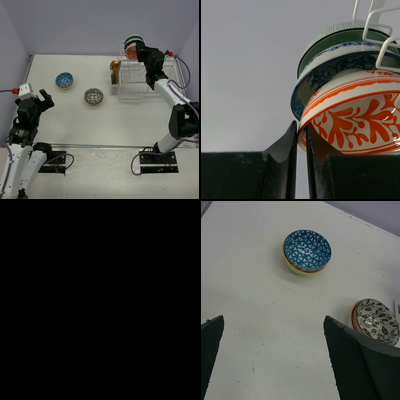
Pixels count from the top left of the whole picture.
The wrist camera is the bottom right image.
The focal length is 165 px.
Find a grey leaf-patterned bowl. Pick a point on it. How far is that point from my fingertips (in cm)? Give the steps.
Where the fingertips would meet: pixel (271, 327), depth: about 14.8 cm
Grey leaf-patterned bowl: pixel (376, 321), depth: about 42.2 cm
Ahead = object depth - fingertip depth = 42.2 - 14.8 = 27.4 cm
Right of the fingertips: about 25.5 cm
Down from the fingertips: about 3.2 cm
Distance = sqrt(ahead^2 + right^2 + down^2) = sqrt(27.4^2 + 25.5^2 + 3.2^2) = 37.6 cm
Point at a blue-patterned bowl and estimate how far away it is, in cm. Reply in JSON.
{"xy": [307, 251], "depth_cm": 44.8}
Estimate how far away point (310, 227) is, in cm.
51.7
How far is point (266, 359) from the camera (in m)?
0.355
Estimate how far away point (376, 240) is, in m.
0.571
